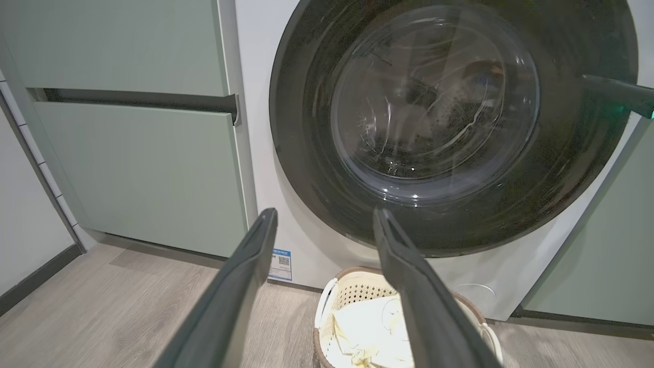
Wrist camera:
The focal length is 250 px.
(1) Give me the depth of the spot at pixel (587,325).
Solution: 0.577 m.
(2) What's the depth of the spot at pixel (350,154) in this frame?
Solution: 0.453 m.
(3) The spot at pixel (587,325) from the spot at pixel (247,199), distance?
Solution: 0.886 m.
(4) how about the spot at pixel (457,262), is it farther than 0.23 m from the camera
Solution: Yes.
